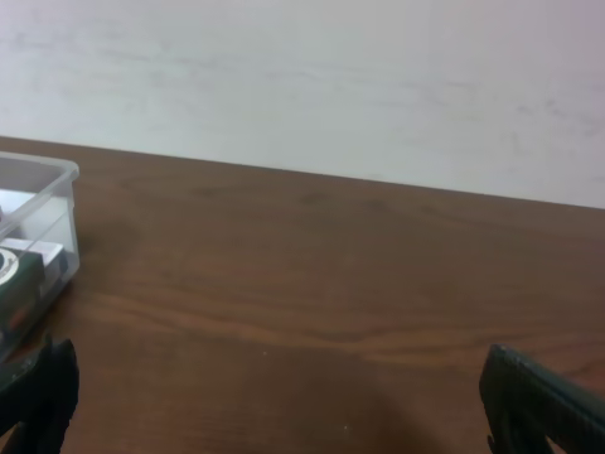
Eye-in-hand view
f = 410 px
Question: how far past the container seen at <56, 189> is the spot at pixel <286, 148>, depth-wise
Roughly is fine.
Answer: 290 mm.

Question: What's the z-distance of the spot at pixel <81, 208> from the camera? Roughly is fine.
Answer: 463 mm.

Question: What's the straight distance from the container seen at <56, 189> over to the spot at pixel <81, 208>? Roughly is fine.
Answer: 161 mm.

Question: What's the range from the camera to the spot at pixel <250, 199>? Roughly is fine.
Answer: 528 mm.

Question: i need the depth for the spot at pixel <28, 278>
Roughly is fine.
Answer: 290 mm.

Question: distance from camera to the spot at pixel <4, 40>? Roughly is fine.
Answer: 539 mm.

